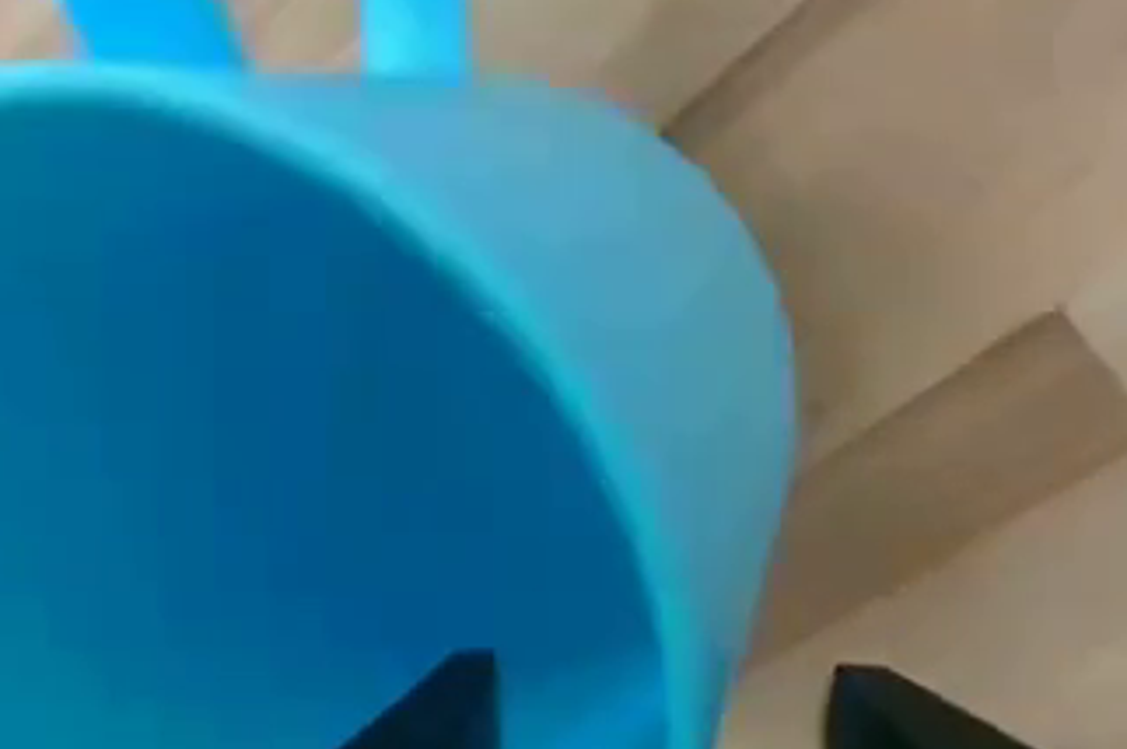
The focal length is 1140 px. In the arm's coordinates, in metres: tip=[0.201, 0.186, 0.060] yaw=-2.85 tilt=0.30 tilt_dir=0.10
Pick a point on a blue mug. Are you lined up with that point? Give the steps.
Blue mug: at (250, 393)
Spot straight below the gripper: (756, 513)
Error right in the image ≈ -0.061 m
Error up in the image ≈ 0.022 m
Image right, in the arm's axes = (cos(yaw), sin(yaw)) = (cos(-2.85), sin(-2.85)) = (-0.958, -0.287)
Image up, in the arm's axes = (-sin(yaw), cos(yaw)) = (0.287, -0.958)
Move = error right × image right + error up × image up = -0.061 × (-0.958, -0.287) + 0.022 × (0.287, -0.958) = (0.065, -0.004) m
Target = tip + move = (0.201, 0.186) + (0.065, -0.004) = (0.266, 0.182) m
Distance to move = √(0.065² + (-0.004)²) = 0.065 m
Lined up (within 0.02 m)? 0.065 ≥ 0.02, so no
